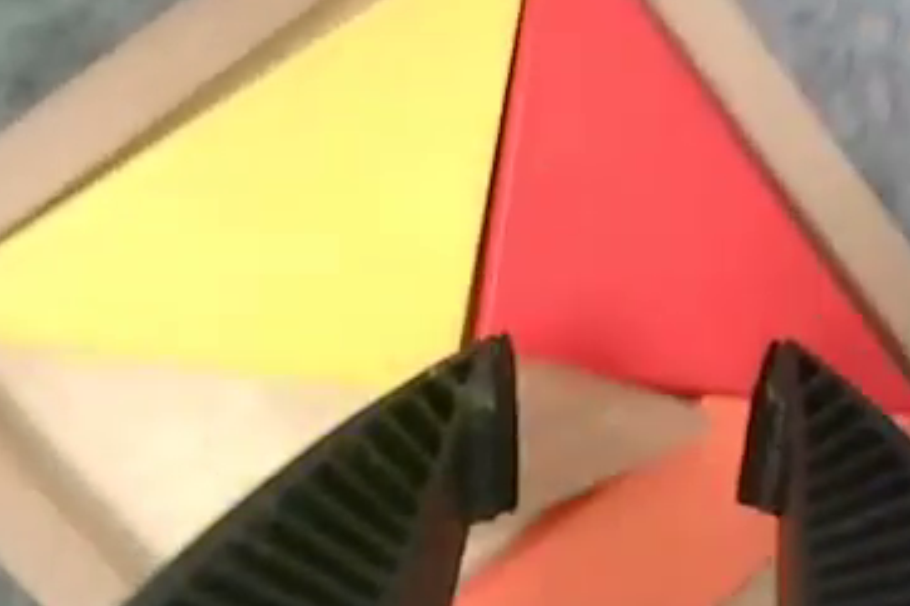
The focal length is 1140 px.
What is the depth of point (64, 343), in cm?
14.4
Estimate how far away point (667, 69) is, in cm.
16.3
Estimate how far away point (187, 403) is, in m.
0.152
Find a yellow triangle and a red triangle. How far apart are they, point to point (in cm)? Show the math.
Yellow triangle: pixel (292, 232), depth: about 15.0 cm
Red triangle: pixel (649, 257), depth: about 16.3 cm
Gap across the image: about 4.8 cm
Depth gap = 16.3 - 15.0 = 1.3 cm
Total distance = sqrt(gap across the image^2 + depth gap^2) = sqrt(4.8^2 + 1.3^2) = 5.0 cm
